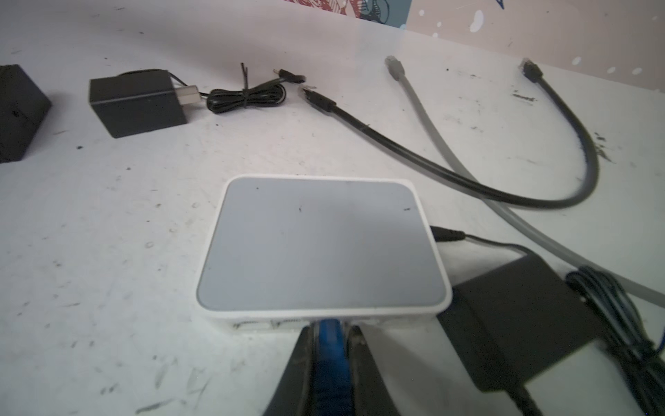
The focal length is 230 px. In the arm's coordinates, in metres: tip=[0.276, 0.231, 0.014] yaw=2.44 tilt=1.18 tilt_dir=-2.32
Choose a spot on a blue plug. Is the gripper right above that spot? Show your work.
Blue plug: pixel (329, 356)
Where the gripper would land: (328, 337)
Gap right in the picture ≈ -0.001 m
Gap up in the picture ≈ -0.008 m
Picture right, in the arm's axes = (cos(yaw), sin(yaw)) = (cos(2.44), sin(2.44)) = (-0.764, 0.645)
Picture up, in the arm's axes = (-sin(yaw), cos(yaw)) = (-0.645, -0.764)
Move = gap right × picture right + gap up × picture up = -0.001 × (-0.764, 0.645) + (-0.008) × (-0.645, -0.764) = (0.006, 0.005) m
New position = tip + move = (0.276, 0.231) + (0.006, 0.005) = (0.282, 0.236) m
Distance to move = √(0.006² + 0.005²) = 0.008 m
Lined up (within 0.02 m)? 0.008 < 0.02, so yes
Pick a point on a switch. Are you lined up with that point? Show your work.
Switch: pixel (320, 244)
Where the gripper would land: (328, 337)
Gap right in the picture ≈ -0.005 m
Gap up in the picture ≈ 0.031 m
Picture right, in the arm's axes = (cos(yaw), sin(yaw)) = (cos(2.44), sin(2.44)) = (-0.764, 0.645)
Picture up, in the arm's axes = (-sin(yaw), cos(yaw)) = (-0.645, -0.764)
Move = gap right × picture right + gap up × picture up = -0.005 × (-0.764, 0.645) + 0.031 × (-0.645, -0.764) = (-0.016, -0.027) m
New position = tip + move = (0.276, 0.231) + (-0.016, -0.027) = (0.260, 0.204) m
Distance to move = √((-0.016)² + (-0.027)²) = 0.031 m
Lined up (within 0.02 m)? 0.031 ≥ 0.02, so no
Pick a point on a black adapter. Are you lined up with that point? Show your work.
Black adapter: pixel (521, 316)
Where the gripper would land: (328, 337)
Gap right in the picture ≈ 0.074 m
Gap up in the picture ≈ 0.004 m
Picture right, in the arm's axes = (cos(yaw), sin(yaw)) = (cos(2.44), sin(2.44)) = (-0.764, 0.645)
Picture up, in the arm's axes = (-sin(yaw), cos(yaw)) = (-0.645, -0.764)
Move = gap right × picture right + gap up × picture up = 0.074 × (-0.764, 0.645) + 0.004 × (-0.645, -0.764) = (-0.059, 0.045) m
New position = tip + move = (0.276, 0.231) + (-0.059, 0.045) = (0.217, 0.276) m
Distance to move = √((-0.059)² + 0.045²) = 0.074 m
Lined up (within 0.02 m)? 0.074 ≥ 0.02, so no
